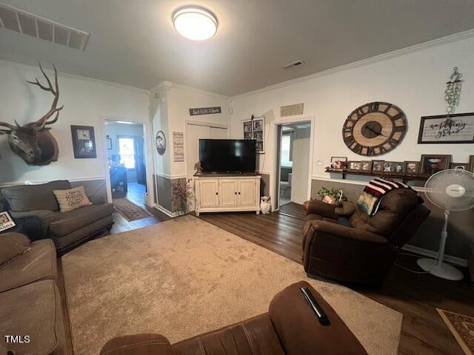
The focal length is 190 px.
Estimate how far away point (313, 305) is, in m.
0.885
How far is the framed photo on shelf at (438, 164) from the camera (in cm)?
239.1
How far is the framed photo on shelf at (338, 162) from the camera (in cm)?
312.5
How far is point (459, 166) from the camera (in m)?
2.250
